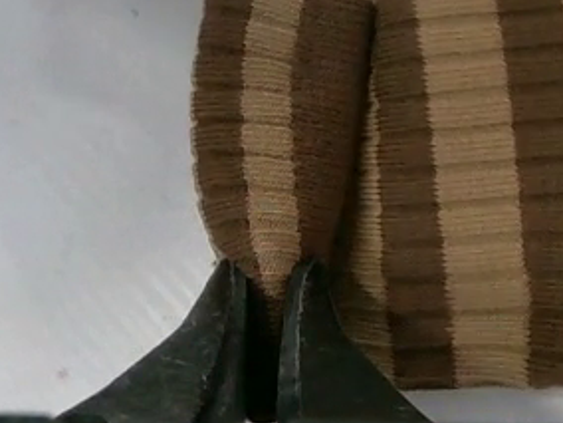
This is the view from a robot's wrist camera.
Where along the depth axis is pixel (x=290, y=348), counting from the camera?
Answer:
About 100 millimeters.
When you look at this photo, can you tell me which of the two, pixel (x=532, y=342) or pixel (x=50, y=0), is positioned farther away from the camera that took it?
Answer:
Pixel (x=50, y=0).
Camera-to-pixel (x=104, y=330) range?
Answer:
About 191 millimeters.
Between pixel (x=300, y=404) and pixel (x=139, y=0), which is at greater depth?
Answer:
Pixel (x=139, y=0).
Distance between pixel (x=104, y=330) and pixel (x=286, y=145) please
Answer:
About 80 millimeters.
